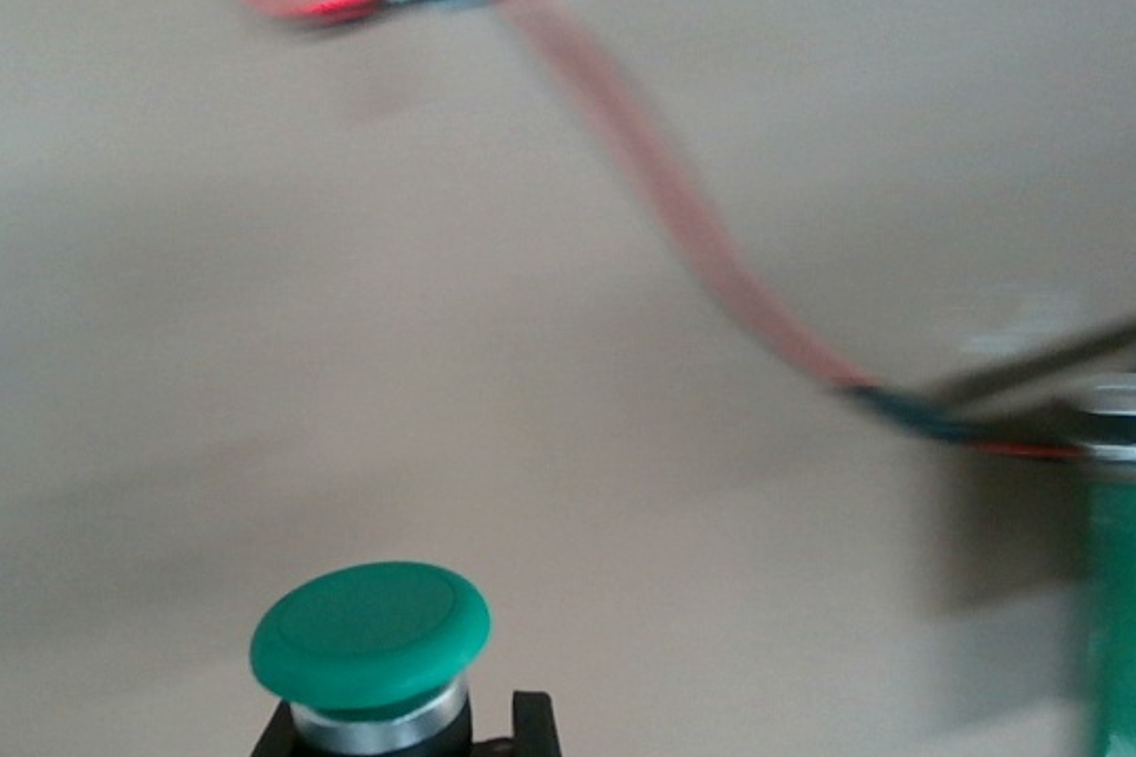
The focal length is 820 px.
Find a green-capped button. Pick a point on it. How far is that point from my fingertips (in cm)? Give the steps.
Where the fingertips would meet: at (415, 739), depth ≈ 16.4 cm
Green-capped button: at (367, 637), depth ≈ 12.9 cm
Forward = object depth − fingertip depth = 12.9 − 16.4 = -3.5 cm
Right of the fingertips ≈ -0.5 cm
Down from the fingertips ≈ -3.0 cm
Distance = √(forward² + right² + down²) = √((-3.5)² + (-0.5)² + (-3.0)²) = 4.6 cm
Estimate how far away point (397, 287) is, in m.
0.267
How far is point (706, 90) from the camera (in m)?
0.257
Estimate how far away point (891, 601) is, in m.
0.349
